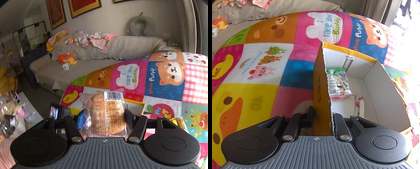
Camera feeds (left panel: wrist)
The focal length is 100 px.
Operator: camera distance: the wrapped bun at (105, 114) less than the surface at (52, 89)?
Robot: Yep.
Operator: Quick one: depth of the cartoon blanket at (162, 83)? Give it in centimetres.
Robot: 39.9 centimetres.
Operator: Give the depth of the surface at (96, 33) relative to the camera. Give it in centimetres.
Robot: 118.4 centimetres.
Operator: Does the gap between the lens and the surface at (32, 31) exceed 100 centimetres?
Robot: Yep.
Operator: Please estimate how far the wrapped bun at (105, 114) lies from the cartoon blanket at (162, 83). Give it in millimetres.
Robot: 389 millimetres.
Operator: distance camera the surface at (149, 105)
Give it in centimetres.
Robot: 40.8 centimetres.
